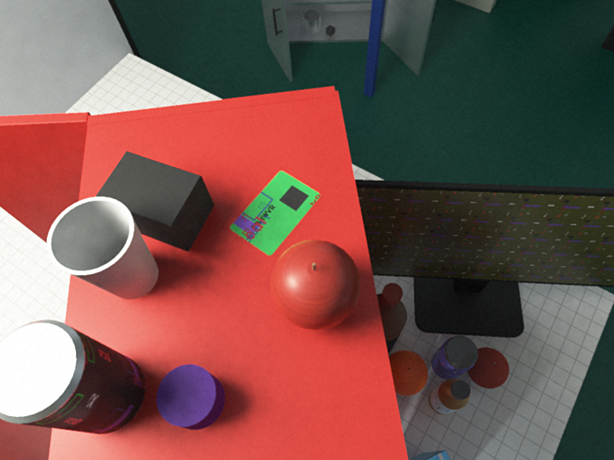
Question: What's the 3D distance pixel (x=431, y=129) to the monitor at (x=488, y=246), in inches? Reply in plain English.
Answer: Pixel (x=431, y=129) and the monitor at (x=488, y=246) sit about 60.0 inches from each other.

Question: Give me the depth of the cylinder at (x=190, y=397). I need it in inches. Reply in plain English.
Answer: The range from the camera to the cylinder at (x=190, y=397) is 14.7 inches.

Question: Find the distance between pixel (x=327, y=269) and the camera. I need it in inches. Reply in plain English.
Answer: In this image, the depth of pixel (x=327, y=269) is roughly 14.9 inches.

Question: Find the distance between pixel (x=482, y=190) and the camera. I need it in inches. Reply in plain English.
Answer: Looking through the camera, pixel (x=482, y=190) is about 24.6 inches away.

